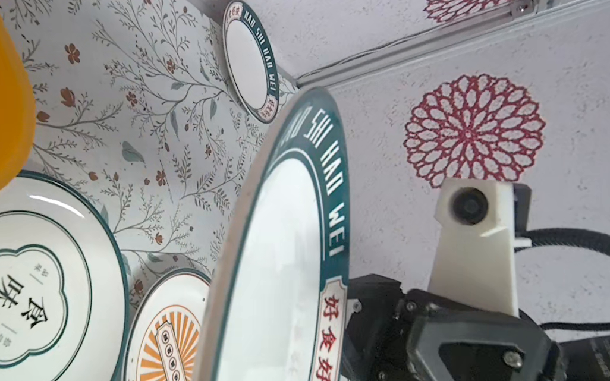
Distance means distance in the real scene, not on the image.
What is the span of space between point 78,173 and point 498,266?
294 mm

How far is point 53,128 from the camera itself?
0.277m

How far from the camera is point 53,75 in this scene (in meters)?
0.283

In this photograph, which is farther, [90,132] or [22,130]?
[90,132]

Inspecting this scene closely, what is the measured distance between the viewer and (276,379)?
0.574 feet

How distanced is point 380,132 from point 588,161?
31.6 cm

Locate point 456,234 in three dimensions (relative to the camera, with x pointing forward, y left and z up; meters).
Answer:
(0.279, -0.086, -0.025)

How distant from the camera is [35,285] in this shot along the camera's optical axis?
23.8cm

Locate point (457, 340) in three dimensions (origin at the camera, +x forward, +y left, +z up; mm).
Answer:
(210, -65, -65)

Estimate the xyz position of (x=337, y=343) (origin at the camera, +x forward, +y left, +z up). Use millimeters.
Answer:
(224, -14, -76)

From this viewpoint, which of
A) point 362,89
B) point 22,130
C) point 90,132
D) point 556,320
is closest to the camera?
point 22,130

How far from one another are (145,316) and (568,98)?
0.775m

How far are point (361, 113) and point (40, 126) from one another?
2.392 feet

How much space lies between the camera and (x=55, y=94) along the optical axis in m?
0.283

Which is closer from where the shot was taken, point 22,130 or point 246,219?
point 246,219

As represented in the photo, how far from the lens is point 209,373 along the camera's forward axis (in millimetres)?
74

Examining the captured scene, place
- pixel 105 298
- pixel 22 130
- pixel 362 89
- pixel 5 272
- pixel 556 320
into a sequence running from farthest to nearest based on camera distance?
pixel 362 89, pixel 556 320, pixel 105 298, pixel 5 272, pixel 22 130

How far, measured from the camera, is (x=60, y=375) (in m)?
0.247

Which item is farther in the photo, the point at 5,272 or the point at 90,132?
the point at 90,132

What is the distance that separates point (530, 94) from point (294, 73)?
0.417 m

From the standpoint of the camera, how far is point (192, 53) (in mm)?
490

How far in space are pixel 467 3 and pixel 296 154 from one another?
2.455 feet

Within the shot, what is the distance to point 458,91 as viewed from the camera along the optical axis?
867 mm
